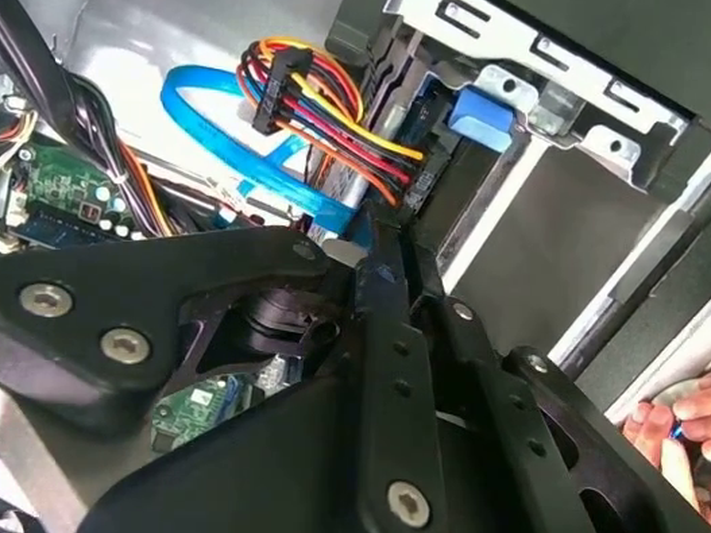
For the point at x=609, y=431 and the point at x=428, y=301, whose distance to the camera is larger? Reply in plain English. As for the point at x=609, y=431 and the point at x=428, y=301, the farther away is the point at x=428, y=301.
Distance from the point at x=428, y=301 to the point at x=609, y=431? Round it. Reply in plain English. Straight-line distance, the point at x=609, y=431 to the point at x=428, y=301: 5 centimetres.
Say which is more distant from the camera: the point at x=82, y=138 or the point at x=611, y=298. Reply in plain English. Of the point at x=82, y=138 and the point at x=611, y=298, the more remote from the camera is the point at x=82, y=138.
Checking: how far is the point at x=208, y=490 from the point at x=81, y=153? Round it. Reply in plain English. distance from the point at x=208, y=490 to the point at x=81, y=153 is roughly 21 centimetres
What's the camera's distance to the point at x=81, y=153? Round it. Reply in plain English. The camera sees the point at x=81, y=153 at a depth of 23 centimetres.
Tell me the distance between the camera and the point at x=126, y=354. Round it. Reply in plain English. The z-distance from the camera to the point at x=126, y=354 is 7 centimetres.
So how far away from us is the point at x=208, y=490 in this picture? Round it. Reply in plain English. From the viewpoint of this photo, the point at x=208, y=490 is 6 centimetres away.
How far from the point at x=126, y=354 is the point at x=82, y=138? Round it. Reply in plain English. Measured point to point, the point at x=82, y=138 and the point at x=126, y=354 are 19 centimetres apart.
